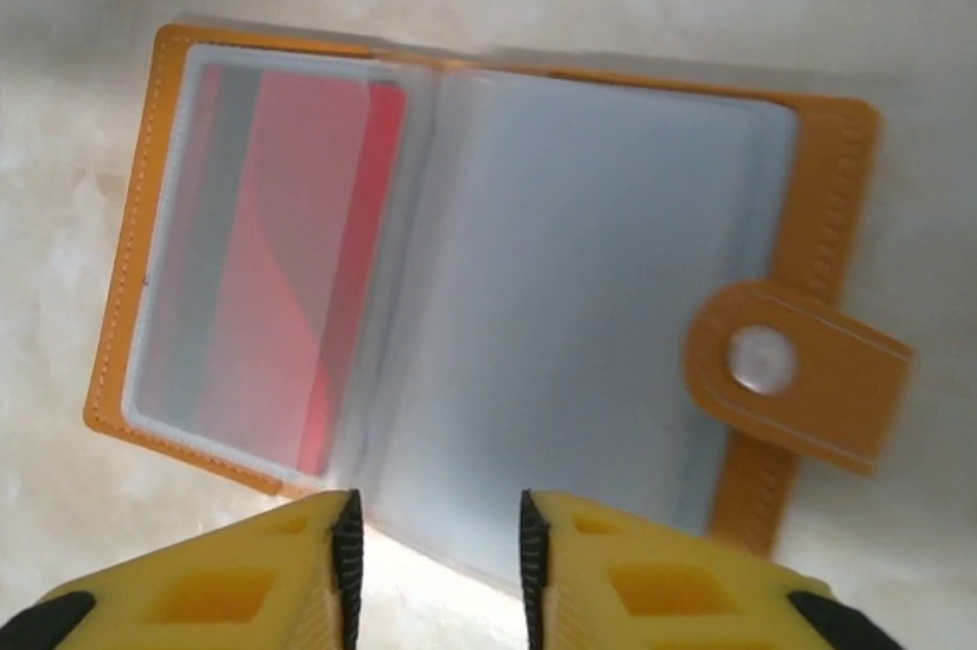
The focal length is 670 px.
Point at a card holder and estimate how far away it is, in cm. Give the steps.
Pixel: (435, 283)
Opposite edges: (113, 278), (905, 367)
Size in the image = √((905 − 113)² + (367 − 278)²) = 797 px
Physical size ≈ 17.0 cm
Depth = focal length × physical size ÷ size in the image = 670 × 17.0 ÷ 797 = 14.3 cm
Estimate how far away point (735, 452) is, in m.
0.116
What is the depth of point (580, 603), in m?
0.064
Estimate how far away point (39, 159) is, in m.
0.183
